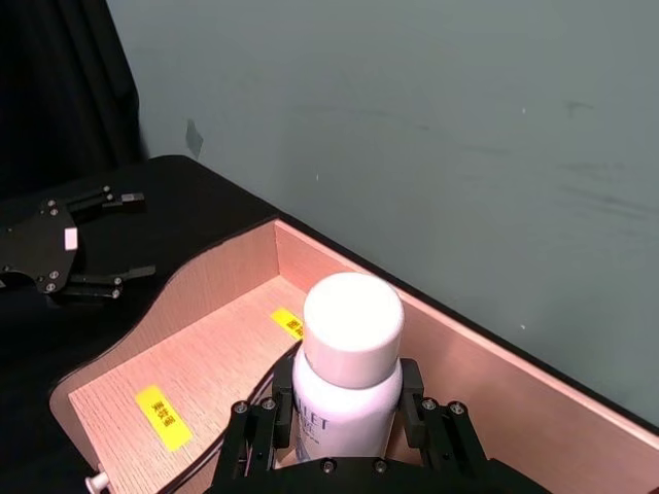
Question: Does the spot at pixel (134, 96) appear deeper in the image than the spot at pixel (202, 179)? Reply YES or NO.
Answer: YES

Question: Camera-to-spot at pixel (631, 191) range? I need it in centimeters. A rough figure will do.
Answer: The depth is 28 cm.

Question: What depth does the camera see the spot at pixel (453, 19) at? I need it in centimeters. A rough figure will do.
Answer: Roughly 32 cm from the viewpoint.

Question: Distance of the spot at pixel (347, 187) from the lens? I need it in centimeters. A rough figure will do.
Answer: About 49 cm.

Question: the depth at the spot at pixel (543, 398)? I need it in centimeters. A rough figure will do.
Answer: The spot at pixel (543, 398) sits about 20 cm away.

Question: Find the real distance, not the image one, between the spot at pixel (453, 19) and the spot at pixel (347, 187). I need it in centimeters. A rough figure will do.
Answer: Estimated: 22 cm.

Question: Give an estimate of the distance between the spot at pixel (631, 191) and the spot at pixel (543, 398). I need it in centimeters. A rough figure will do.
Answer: 17 cm

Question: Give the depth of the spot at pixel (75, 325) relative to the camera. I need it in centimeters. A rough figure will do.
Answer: The depth is 42 cm.

